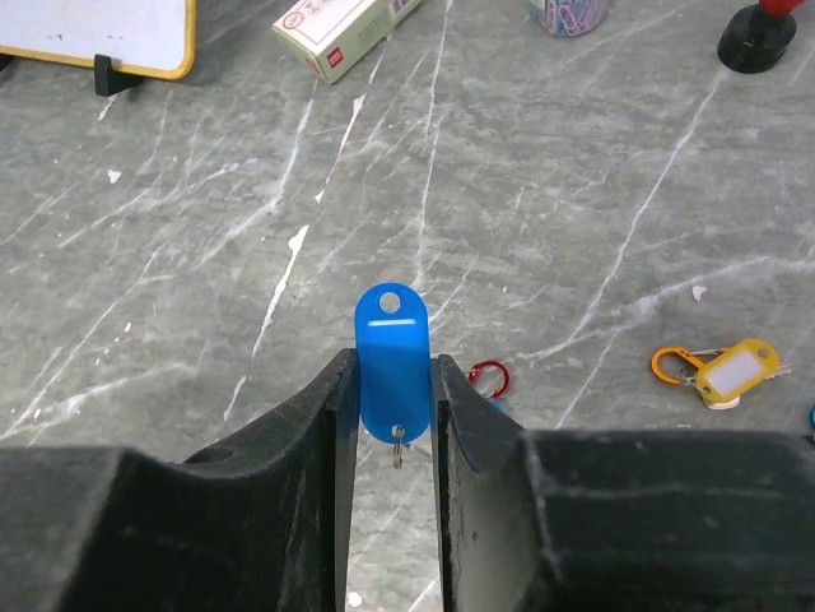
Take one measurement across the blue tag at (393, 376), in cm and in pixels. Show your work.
Physical span ≈ 5.1 cm
Edge pixels: (388, 282), (398, 449)
Span in the image = √((398 - 388)² + (449 - 282)²) = 167 px
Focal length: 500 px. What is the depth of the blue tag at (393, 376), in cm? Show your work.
Distance = focal length × physical span / span in the image = 500 × 5.1 / 167 = 15.3 cm
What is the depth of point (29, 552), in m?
0.029
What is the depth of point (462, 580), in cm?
7.3
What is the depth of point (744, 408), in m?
0.275
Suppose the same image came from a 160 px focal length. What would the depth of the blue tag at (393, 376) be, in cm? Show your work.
Distance = focal length × physical span / span in the image = 160 × 5.1 / 167 = 4.9 cm
